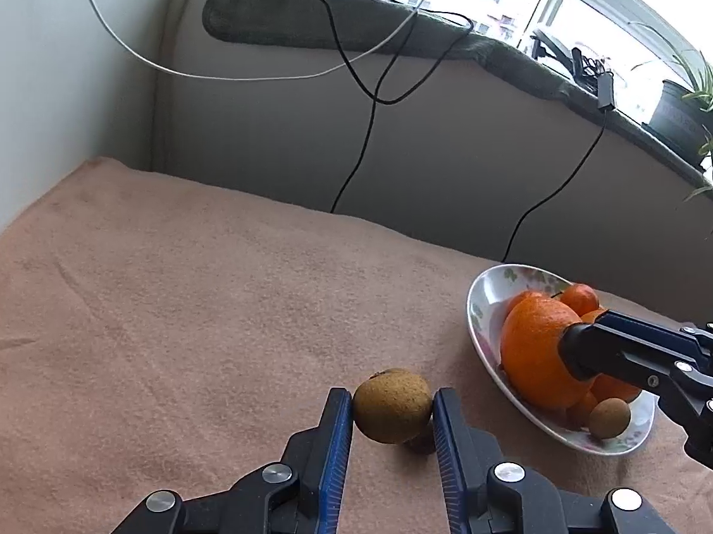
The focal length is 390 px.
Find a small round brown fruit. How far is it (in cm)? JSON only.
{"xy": [391, 405], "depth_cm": 11.0}
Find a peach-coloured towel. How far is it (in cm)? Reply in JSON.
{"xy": [148, 331], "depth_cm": 19.3}
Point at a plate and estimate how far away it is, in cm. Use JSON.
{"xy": [500, 282], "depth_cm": 30.5}
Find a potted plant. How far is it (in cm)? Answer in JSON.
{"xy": [690, 111], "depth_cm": 44.1}
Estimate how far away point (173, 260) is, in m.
0.235
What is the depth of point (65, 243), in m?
0.203
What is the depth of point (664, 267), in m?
0.582
